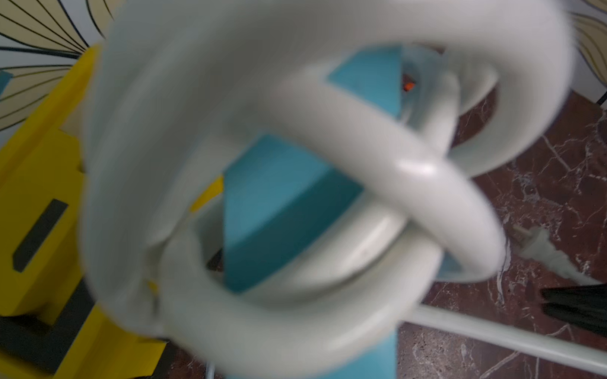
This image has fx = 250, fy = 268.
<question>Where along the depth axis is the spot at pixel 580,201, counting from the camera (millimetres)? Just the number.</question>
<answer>398</answer>
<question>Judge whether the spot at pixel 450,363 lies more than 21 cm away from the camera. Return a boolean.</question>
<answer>True</answer>
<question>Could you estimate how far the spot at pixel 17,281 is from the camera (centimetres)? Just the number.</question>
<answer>16.9</answer>
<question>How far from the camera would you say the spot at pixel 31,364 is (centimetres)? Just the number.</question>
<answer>15.5</answer>
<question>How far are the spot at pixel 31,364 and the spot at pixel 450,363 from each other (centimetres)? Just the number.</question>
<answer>40.5</answer>
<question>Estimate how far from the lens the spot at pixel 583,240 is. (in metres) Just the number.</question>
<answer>0.376</answer>
